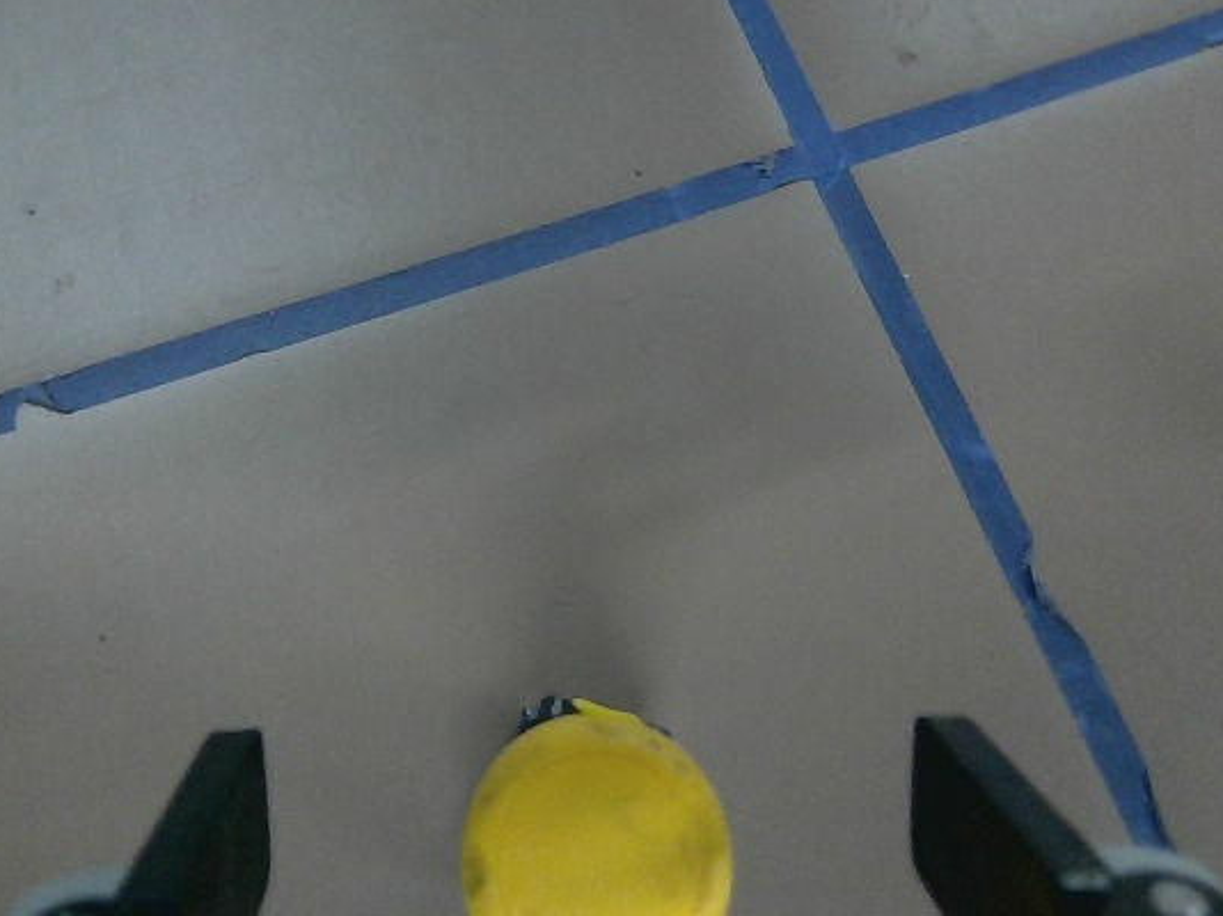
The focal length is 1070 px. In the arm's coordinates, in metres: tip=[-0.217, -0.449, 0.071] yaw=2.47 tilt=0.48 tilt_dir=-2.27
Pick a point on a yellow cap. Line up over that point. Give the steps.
Yellow cap: at (598, 818)
Going straight down, the gripper lands at: (578, 751)
Error right in the picture ≈ 0.002 m
Error up in the picture ≈ -0.010 m
Picture right, in the arm's axes = (cos(yaw), sin(yaw)) = (cos(2.47), sin(2.47)) = (-0.783, 0.622)
Picture up, in the arm's axes = (-sin(yaw), cos(yaw)) = (-0.622, -0.783)
Move = error right × picture right + error up × picture up = 0.002 × (-0.783, 0.622) + (-0.010) × (-0.622, -0.783) = (0.005, 0.009) m
Target = tip + move = (-0.217, -0.449) + (0.005, 0.009) = (-0.212, -0.440) m
Distance to move = √(0.005² + 0.009²) = 0.010 m
Lined up already (within 0.02 m)? 0.010 < 0.02, so yes
